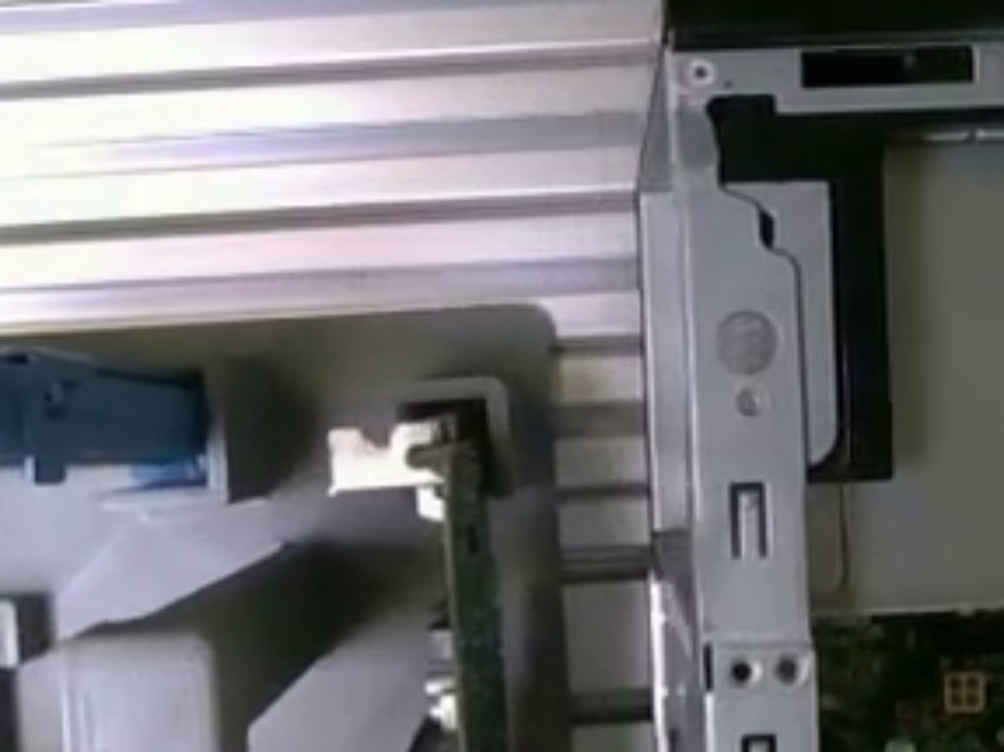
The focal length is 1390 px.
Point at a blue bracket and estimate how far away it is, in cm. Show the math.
Pixel: (47, 410)
Edges: (64, 358), (64, 473)
Size in the image = 473 − 358 = 115 px
True size ≈ 2.2 cm
Depth = focal length × true size / size in the image = 1390 × 2.2 / 115 = 26.6 cm
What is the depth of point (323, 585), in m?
0.366
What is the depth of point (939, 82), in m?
0.213
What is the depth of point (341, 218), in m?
0.378
